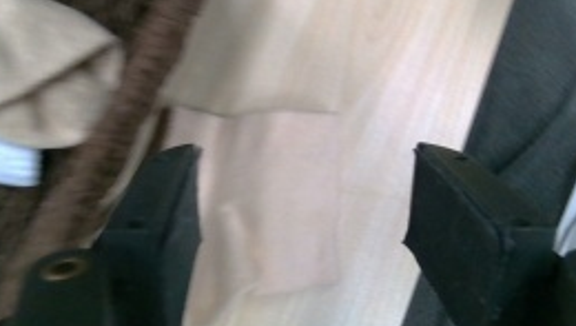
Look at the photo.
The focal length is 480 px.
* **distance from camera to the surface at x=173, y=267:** 8 centimeters.
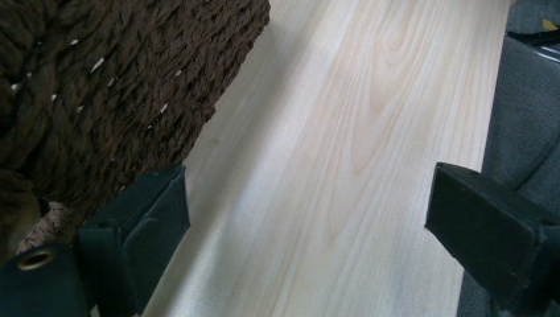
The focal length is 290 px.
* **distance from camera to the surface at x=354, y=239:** 15 centimeters.
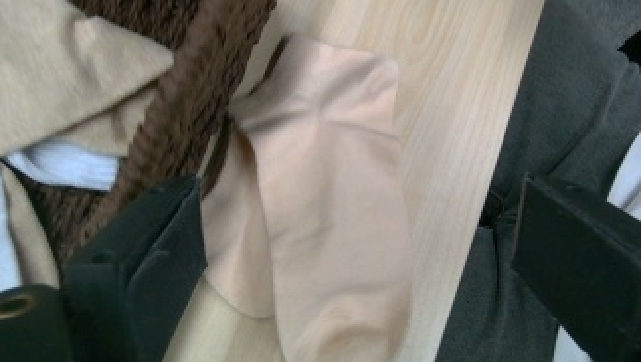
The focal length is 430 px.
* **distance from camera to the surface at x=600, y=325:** 7 centimeters.
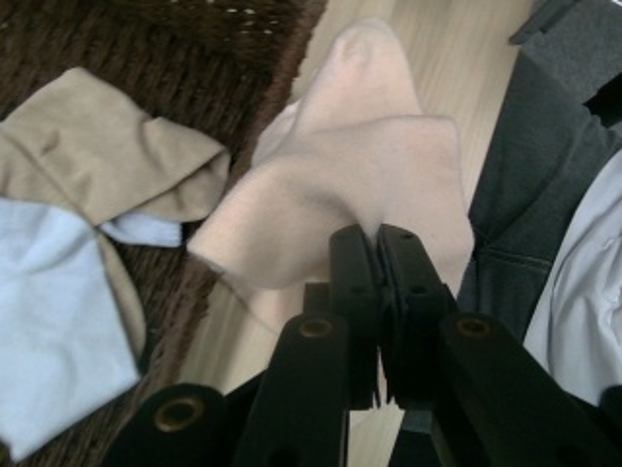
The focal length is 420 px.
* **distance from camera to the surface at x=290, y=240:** 13 centimeters.
